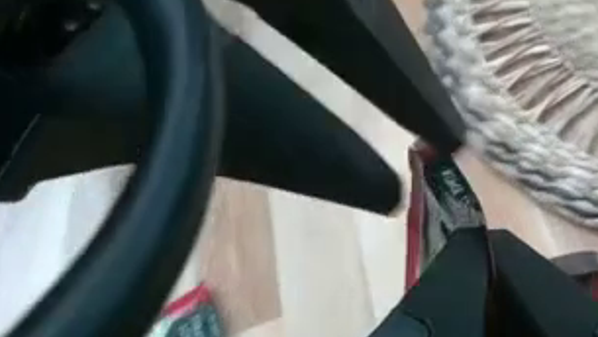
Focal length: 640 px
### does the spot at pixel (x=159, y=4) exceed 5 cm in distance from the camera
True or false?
True

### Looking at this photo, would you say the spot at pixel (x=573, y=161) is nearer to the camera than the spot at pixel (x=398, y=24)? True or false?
False

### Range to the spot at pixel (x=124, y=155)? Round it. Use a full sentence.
The spot at pixel (x=124, y=155) appears at a camera distance of 13 cm.

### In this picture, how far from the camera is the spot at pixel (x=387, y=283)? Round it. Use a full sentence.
The range from the camera to the spot at pixel (x=387, y=283) is 29 cm.

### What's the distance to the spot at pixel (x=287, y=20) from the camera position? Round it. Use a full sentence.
The z-distance from the camera to the spot at pixel (x=287, y=20) is 11 cm.

